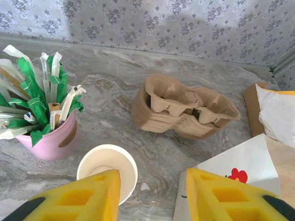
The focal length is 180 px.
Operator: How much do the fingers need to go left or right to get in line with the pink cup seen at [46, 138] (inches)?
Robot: From here, 6.4 inches left.
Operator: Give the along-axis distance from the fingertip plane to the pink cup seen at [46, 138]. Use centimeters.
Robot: The pink cup seen at [46, 138]: 16.1 centimeters.
